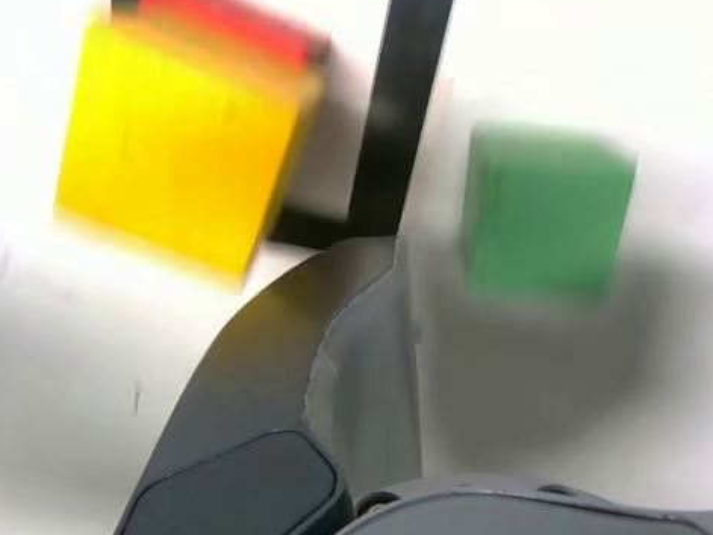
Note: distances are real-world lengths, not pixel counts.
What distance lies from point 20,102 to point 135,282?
0.067m

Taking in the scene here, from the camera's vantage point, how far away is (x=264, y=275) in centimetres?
21.5

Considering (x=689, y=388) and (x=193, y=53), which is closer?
(x=193, y=53)

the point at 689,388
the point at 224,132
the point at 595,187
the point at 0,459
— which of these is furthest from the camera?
the point at 0,459

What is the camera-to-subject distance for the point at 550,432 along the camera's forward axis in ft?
0.770

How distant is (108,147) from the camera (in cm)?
11.5

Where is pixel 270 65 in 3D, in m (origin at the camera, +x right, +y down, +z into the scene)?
(-0.019, -0.044, 0.134)

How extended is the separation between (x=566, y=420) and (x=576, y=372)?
0.024 metres

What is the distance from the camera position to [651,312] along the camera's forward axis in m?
0.210

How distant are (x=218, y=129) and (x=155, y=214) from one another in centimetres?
2.2

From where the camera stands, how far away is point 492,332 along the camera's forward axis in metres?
0.218

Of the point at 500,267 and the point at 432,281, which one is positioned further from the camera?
the point at 432,281

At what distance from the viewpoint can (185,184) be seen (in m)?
0.117

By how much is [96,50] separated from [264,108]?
3.0cm

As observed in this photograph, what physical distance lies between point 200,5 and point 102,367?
148mm

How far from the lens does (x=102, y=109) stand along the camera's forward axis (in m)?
0.112

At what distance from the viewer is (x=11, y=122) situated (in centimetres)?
19.8

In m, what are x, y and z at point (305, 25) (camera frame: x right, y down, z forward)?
(-0.015, -0.072, 0.180)

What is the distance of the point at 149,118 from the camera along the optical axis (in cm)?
11.2

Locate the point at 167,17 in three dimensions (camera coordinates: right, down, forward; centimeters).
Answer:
(-4.1, -5.4, 13.4)

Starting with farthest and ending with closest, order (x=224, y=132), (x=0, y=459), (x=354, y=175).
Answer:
(x=0, y=459) > (x=354, y=175) > (x=224, y=132)

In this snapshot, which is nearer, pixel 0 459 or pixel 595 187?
pixel 595 187
